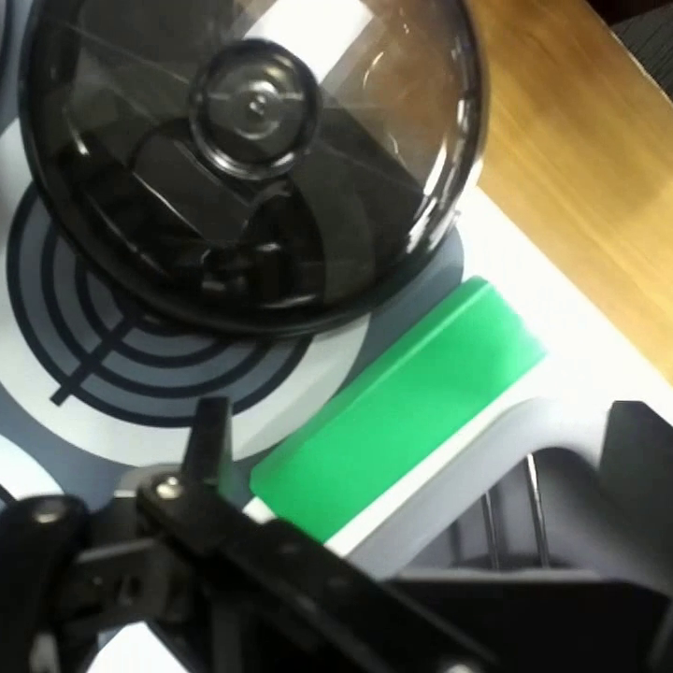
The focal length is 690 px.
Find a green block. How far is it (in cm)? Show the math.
Pixel: (462, 356)
Edge pixels: (360, 375), (428, 453)
Span in the image = √((428 - 360)² + (453 - 375)²) = 103 px
Actual span ≈ 3.0 cm
Depth = focal length · actual span / span in the image = 690 · 3.0 / 103 = 20.1 cm
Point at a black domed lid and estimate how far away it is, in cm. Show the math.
Pixel: (253, 129)
Edge pixels: (32, 167), (472, 167)
Span in the image = 472 - 32 = 440 px
Actual span ≈ 11.6 cm
Depth = focal length · actual span / span in the image = 690 · 11.6 / 440 = 18.2 cm
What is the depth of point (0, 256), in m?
0.20
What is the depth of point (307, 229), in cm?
18.2
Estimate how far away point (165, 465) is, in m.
0.21
